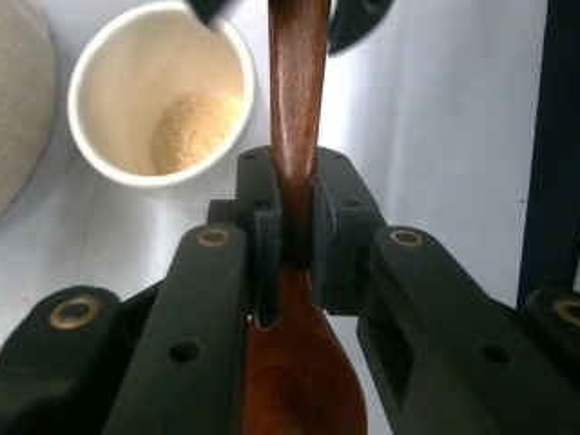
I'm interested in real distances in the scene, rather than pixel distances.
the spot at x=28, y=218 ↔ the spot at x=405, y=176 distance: 0.189 m
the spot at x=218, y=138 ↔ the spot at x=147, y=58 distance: 0.045 m
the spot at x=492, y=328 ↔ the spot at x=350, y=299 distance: 0.036 m
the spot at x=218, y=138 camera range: 0.176 m
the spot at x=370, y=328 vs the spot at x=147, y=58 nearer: The spot at x=370, y=328
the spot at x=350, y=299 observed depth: 0.092 m
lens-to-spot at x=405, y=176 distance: 0.183 m
